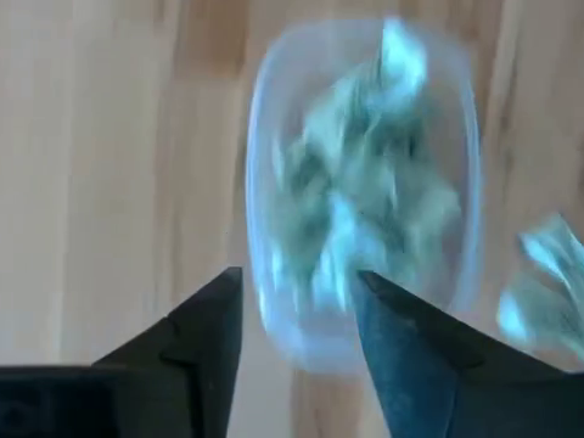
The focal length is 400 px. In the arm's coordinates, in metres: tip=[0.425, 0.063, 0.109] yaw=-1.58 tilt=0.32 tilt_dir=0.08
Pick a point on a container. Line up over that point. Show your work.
Container: at (321, 48)
Going straight down, the gripper lands at: (294, 251)
Gap right in the picture ≈ 0.014 m
Gap up in the picture ≈ 0.107 m
Picture right, in the arm's axes = (cos(yaw), sin(yaw)) = (cos(-1.58), sin(-1.58)) = (-0.009, -1.000)
Picture up, in the arm's axes = (-sin(yaw), cos(yaw)) = (1.000, -0.009)
Move = gap right × picture right + gap up × picture up = 0.014 × (-0.009, -1.000) + 0.107 × (1.000, -0.009) = (0.107, -0.015) m
New position = tip + move = (0.425, 0.063) + (0.107, -0.015) = (0.532, 0.048) m
Length of the move = √(0.107² + (-0.015)²) = 0.108 m
Already lined up (within 0.02 m)? 0.108 ≥ 0.02, so no
